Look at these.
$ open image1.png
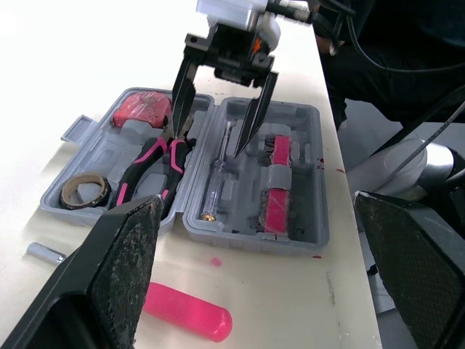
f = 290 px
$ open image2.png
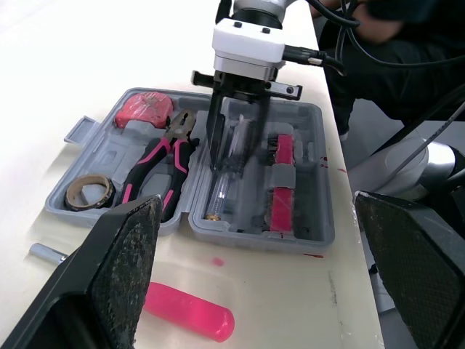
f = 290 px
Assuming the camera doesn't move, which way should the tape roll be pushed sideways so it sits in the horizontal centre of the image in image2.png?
right
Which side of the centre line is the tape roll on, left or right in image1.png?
left
